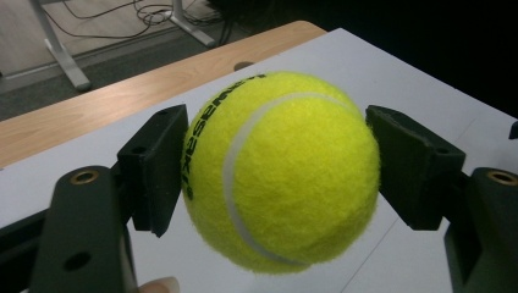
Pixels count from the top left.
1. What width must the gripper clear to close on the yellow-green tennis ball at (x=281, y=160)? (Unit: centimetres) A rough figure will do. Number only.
5
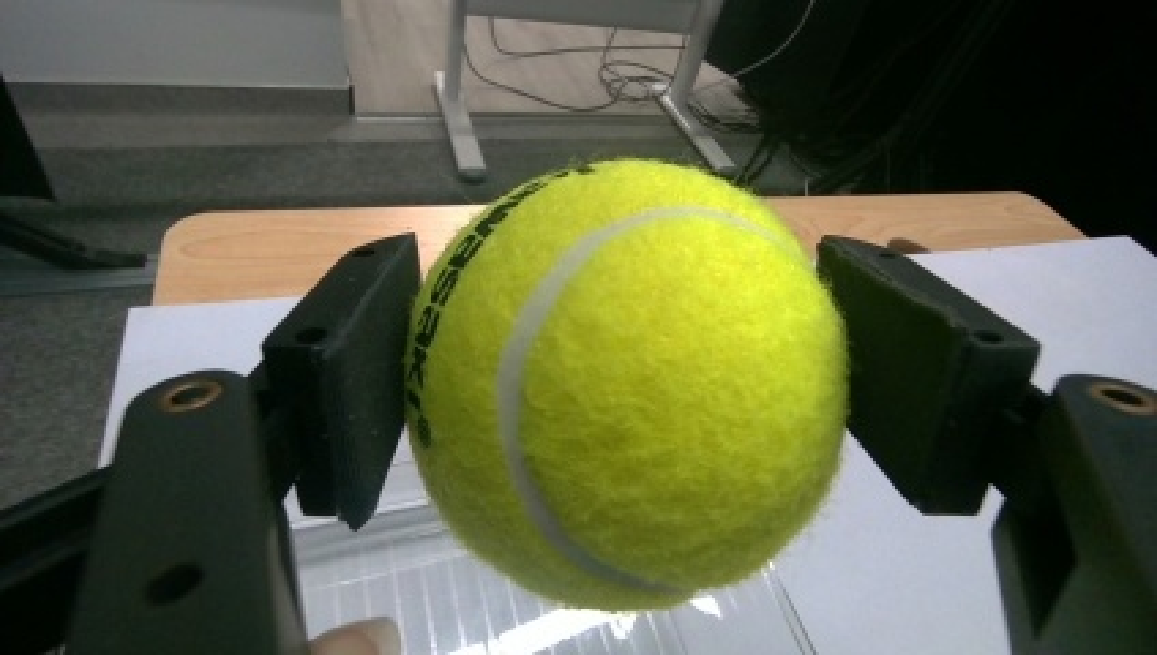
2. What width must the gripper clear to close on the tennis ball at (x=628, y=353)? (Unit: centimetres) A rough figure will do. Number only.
5
